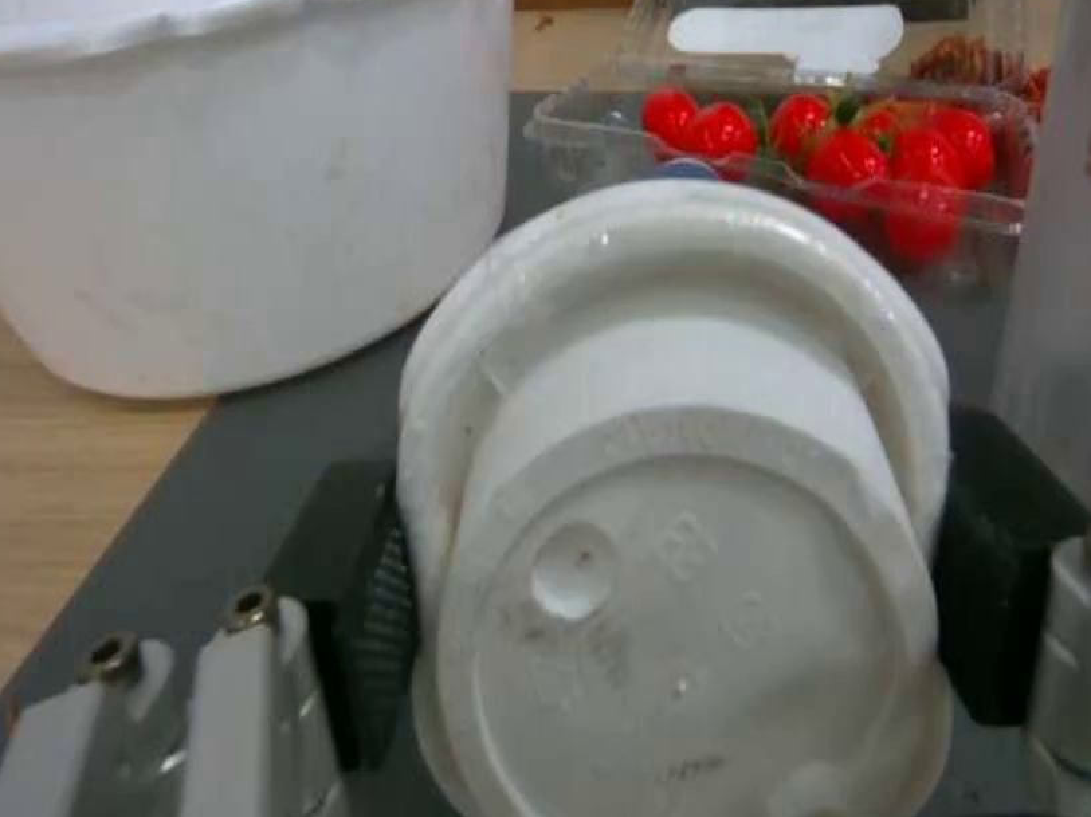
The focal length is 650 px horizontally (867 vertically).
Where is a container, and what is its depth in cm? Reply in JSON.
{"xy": [671, 545], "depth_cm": 8.7}
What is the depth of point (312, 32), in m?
0.168
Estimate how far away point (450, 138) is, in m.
0.224
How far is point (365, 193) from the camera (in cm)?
20.5
